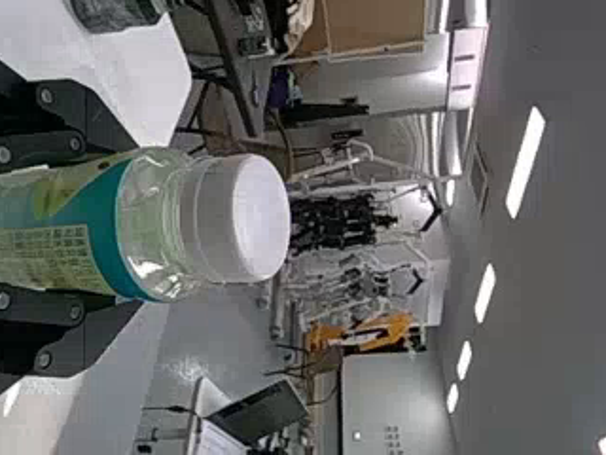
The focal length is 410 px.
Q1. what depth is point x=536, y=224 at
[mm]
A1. Maybe 3672 millimetres.

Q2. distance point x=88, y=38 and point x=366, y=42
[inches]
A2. About 136.0 inches, straight-line.

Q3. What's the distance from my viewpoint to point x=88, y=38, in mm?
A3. Close to 549 millimetres.

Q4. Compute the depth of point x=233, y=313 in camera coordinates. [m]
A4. Point x=233, y=313 sits about 3.427 metres away.

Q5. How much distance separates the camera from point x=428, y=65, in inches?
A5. It's roughly 214.0 inches from the lens.

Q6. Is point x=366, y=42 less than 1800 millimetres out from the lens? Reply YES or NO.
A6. NO

